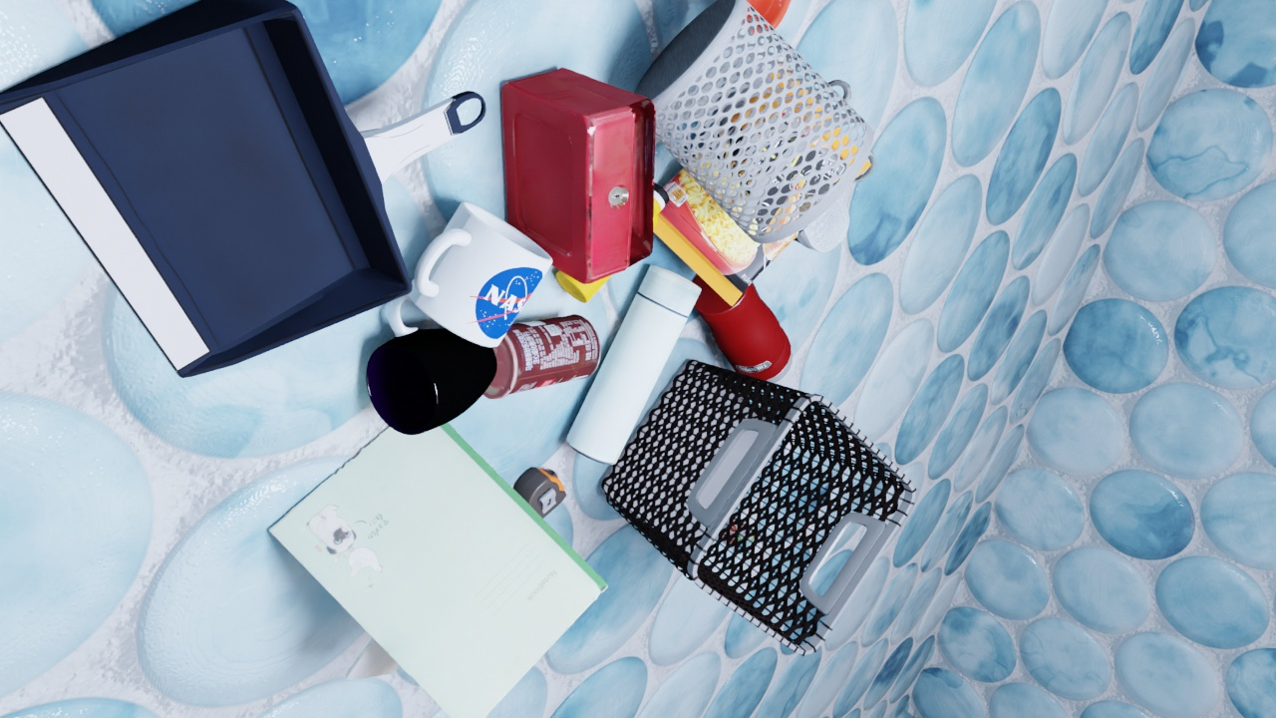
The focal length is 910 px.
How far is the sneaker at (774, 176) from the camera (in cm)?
108.1
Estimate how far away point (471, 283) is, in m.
0.728
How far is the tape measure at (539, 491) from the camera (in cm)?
105.2
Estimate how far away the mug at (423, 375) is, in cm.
81.7
